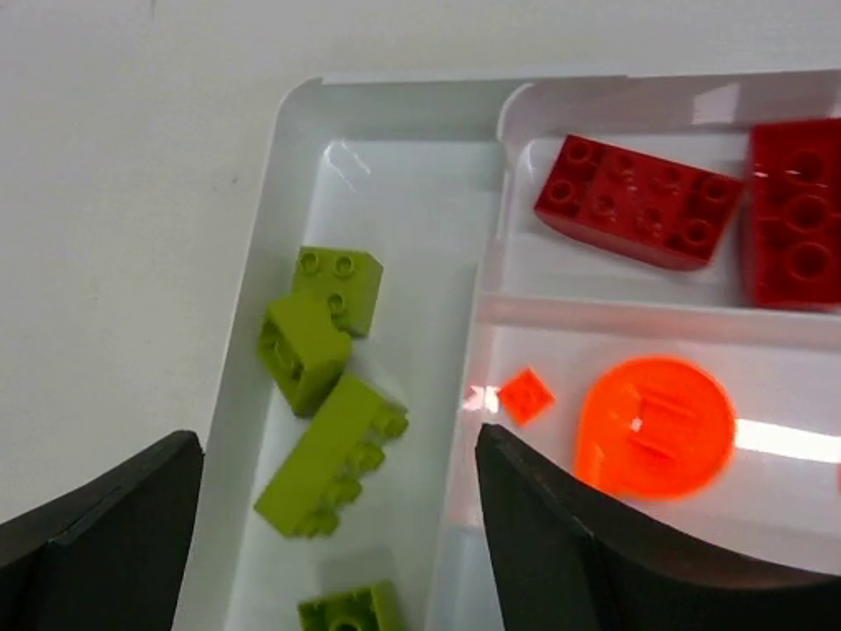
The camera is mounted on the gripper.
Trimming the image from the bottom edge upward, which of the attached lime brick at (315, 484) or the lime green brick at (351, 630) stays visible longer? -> the attached lime brick
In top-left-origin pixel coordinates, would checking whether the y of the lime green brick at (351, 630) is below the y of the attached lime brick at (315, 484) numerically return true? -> no
